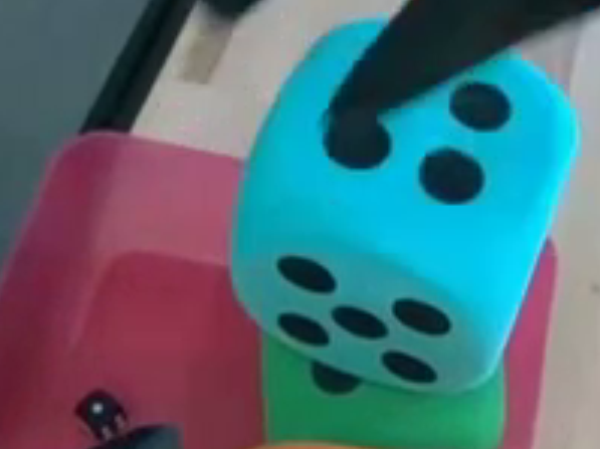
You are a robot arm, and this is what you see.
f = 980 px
The additional distance from the camera to the spot at [7, 444], beyond the spot at [435, 278], is 4.8 inches.
As the crow flies, the spot at [435, 278] to the spot at [580, 61] is 11.0 inches.
Relative to the camera, the spot at [46, 426] sits at a depth of 15.0 inches.
Of the two, the spot at [119, 125] and the spot at [483, 408], the one nearest the camera is the spot at [483, 408].
The real-world distance between the spot at [7, 444] and the spot at [119, 85] is approximately 7.0 inches.
The spot at [580, 61] sits 19.0 inches from the camera.
As far as I can tell, the spot at [119, 85] is 18.5 inches from the camera.
